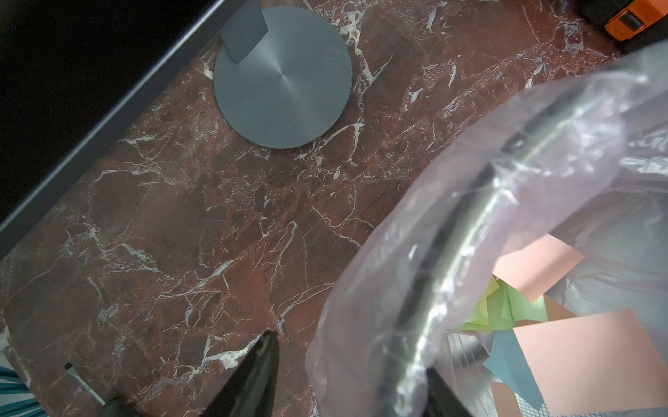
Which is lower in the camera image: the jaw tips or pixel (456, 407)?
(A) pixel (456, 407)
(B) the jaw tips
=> (A)
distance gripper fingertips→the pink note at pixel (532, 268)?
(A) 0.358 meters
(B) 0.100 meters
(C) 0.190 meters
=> (C)
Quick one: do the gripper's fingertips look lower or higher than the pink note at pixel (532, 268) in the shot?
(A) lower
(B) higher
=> (A)
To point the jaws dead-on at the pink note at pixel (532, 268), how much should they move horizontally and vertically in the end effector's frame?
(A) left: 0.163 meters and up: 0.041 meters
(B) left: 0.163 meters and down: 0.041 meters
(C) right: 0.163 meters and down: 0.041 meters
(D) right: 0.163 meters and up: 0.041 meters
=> (C)
